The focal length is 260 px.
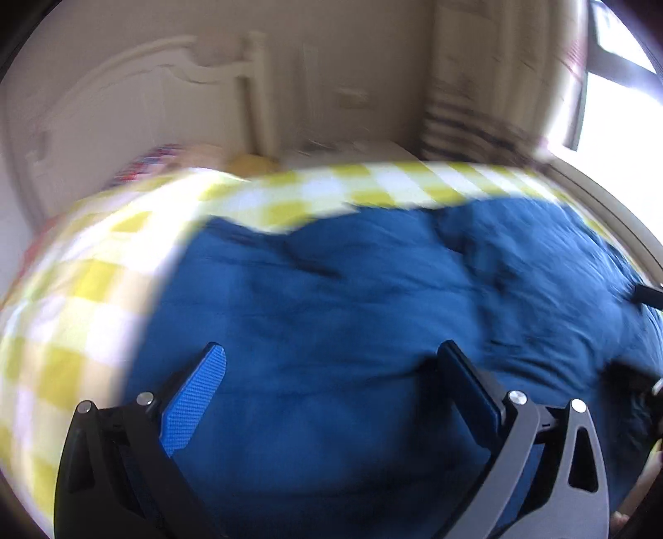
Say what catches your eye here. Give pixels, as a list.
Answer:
- bright window (618, 125)

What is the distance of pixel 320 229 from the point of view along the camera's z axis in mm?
194

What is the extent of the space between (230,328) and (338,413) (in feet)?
0.271

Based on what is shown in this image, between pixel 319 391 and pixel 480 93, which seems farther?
pixel 480 93

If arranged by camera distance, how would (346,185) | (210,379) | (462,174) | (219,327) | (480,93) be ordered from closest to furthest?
1. (210,379)
2. (219,327)
3. (346,185)
4. (462,174)
5. (480,93)

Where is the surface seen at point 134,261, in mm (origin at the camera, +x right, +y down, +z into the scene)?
(-212, -12, 216)

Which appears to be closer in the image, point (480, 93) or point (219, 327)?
point (219, 327)

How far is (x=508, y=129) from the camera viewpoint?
545 mm

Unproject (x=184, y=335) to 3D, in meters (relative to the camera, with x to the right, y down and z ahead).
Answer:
(-0.089, 0.038, 0.133)

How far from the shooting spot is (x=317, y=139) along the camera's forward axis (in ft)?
3.268

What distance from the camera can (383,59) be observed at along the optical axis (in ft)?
2.578

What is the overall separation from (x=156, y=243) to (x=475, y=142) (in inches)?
37.45

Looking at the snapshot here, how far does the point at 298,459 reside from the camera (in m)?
0.076

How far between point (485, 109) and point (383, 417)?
3.072 feet

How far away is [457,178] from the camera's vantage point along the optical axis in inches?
15.89

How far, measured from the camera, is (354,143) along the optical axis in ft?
3.258

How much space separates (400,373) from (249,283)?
0.377 feet

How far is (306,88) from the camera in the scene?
839 millimetres
